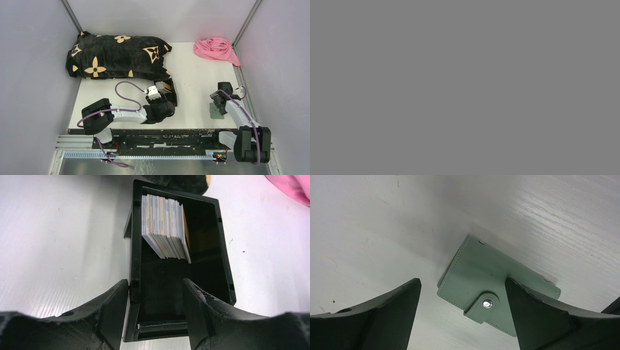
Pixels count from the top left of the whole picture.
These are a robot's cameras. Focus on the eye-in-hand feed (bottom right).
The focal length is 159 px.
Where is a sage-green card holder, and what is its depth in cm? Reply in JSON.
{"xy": [482, 273], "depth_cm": 16.1}
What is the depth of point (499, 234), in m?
0.151
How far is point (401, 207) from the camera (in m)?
0.161
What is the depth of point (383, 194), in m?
0.160
